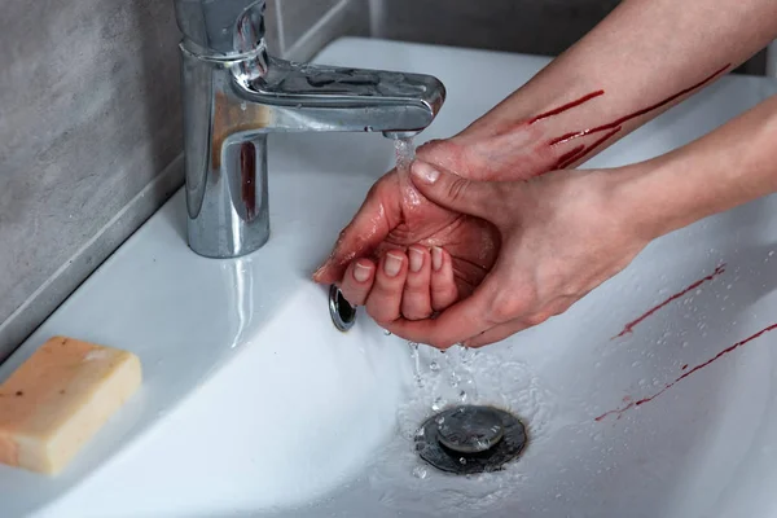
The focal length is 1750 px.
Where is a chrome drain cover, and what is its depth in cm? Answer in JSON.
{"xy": [470, 439], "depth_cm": 102.1}
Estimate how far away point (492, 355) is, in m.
1.078
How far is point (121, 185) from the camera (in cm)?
100.9
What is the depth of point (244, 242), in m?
1.009
